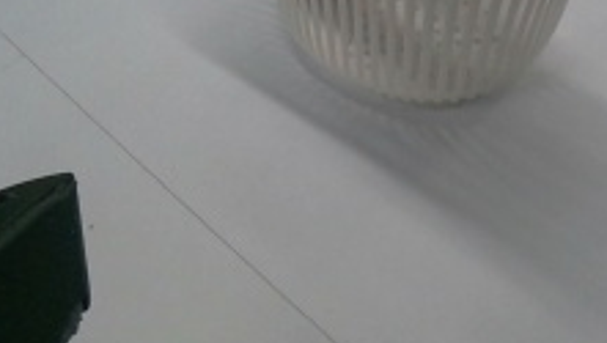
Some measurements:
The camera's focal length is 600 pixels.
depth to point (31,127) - 277 mm
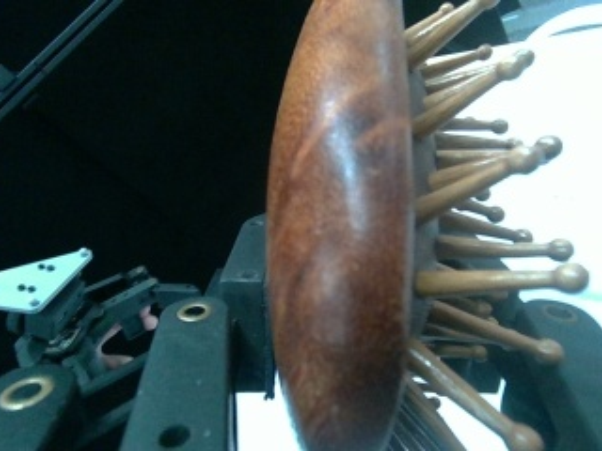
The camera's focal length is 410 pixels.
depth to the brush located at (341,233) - 54 mm
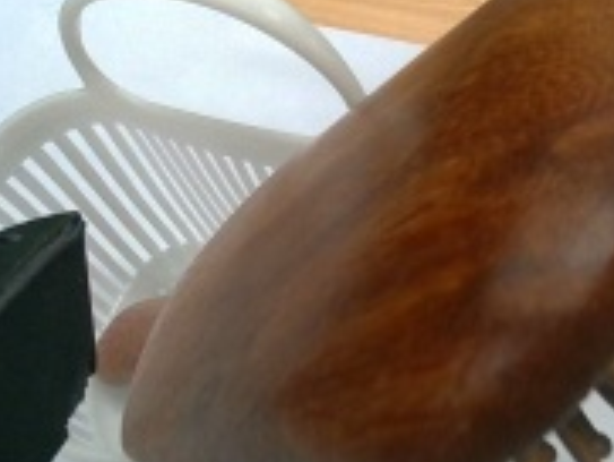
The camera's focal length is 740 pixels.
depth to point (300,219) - 86 mm
